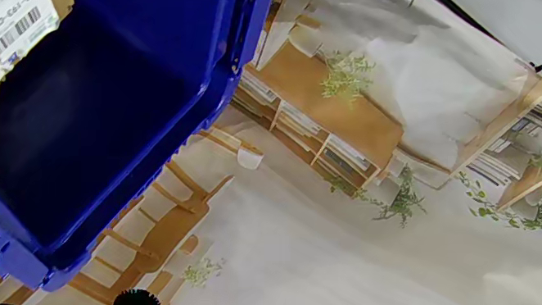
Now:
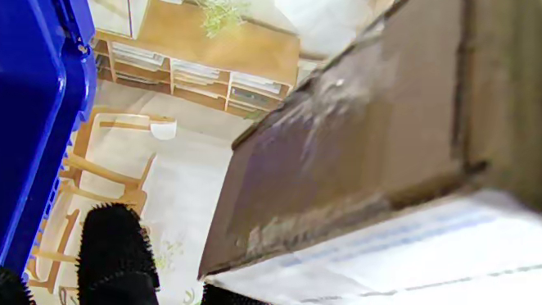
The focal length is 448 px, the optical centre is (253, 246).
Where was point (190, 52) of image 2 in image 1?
[301, 101]
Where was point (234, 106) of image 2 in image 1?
[320, 164]
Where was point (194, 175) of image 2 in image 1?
[258, 210]
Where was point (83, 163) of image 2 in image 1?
hidden
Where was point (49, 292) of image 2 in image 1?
hidden
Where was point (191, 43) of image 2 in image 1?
[305, 94]
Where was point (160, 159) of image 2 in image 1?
[234, 183]
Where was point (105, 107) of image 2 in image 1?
hidden
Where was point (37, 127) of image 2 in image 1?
[163, 117]
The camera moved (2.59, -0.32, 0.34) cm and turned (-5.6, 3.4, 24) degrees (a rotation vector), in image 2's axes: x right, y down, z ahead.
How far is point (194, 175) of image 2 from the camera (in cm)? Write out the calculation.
Match in image 1: (258, 210)
Lens distortion: small
Corrected for the turn = (258, 210) rotated by (5.6, -3.4, -24) degrees = (208, 173)
Disparity in x = 208 - 194 = 14 px
Pixels from centre = 208 - 253 = -45 px
Depth = (focal length * move right - pixels from centre * move ahead) / disparity = (448 * 2.59 - (-45) * 0.34) / 14 = (1160.32 - (-15.3)) / 14 = 1175.62 / 14 = 84.0 cm
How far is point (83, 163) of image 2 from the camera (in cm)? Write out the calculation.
Match in image 1: hidden, so can't triangulate
Depth by eye ~ 80.8 cm
